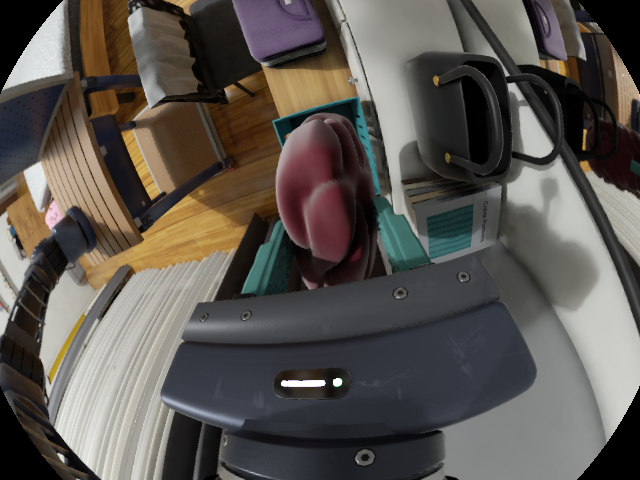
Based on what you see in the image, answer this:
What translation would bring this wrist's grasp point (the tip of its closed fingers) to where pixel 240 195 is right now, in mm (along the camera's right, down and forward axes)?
(-524, -273, 1135)

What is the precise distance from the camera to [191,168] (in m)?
1.017

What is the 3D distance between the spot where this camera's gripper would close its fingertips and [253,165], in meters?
1.181

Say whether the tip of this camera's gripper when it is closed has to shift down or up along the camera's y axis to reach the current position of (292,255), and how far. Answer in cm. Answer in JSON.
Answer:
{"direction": "down", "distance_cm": 2.5}

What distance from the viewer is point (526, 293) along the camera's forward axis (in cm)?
23.4

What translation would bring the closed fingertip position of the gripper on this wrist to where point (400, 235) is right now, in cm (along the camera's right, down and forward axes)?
(3.0, 1.2, -5.4)

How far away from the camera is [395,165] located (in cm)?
34.8

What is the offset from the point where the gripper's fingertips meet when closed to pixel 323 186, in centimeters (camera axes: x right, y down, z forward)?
(-0.7, -1.3, -4.5)

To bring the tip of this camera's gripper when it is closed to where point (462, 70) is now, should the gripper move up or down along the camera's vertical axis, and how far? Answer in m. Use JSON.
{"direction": "up", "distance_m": 0.135}

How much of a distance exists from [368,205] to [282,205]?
59mm

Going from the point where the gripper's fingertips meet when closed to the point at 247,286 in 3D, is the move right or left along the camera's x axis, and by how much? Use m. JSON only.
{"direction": "left", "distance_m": 0.045}

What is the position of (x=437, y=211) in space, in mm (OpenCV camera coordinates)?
(179, -43, 287)

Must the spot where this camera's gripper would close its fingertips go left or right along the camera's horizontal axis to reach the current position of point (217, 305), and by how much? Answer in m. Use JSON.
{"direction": "left", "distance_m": 0.050}

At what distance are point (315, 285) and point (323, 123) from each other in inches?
4.11

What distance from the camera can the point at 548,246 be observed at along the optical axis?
20.0 cm

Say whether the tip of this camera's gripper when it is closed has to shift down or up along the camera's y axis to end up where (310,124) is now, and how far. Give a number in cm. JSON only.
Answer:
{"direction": "up", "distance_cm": 5.6}

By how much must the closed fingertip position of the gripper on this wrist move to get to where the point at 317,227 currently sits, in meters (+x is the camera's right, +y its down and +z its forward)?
(-0.010, 0.008, -0.040)

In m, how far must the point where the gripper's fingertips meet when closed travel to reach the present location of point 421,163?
0.288

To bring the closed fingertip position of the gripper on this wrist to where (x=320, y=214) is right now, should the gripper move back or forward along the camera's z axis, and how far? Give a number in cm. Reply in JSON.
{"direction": "back", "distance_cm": 4.3}
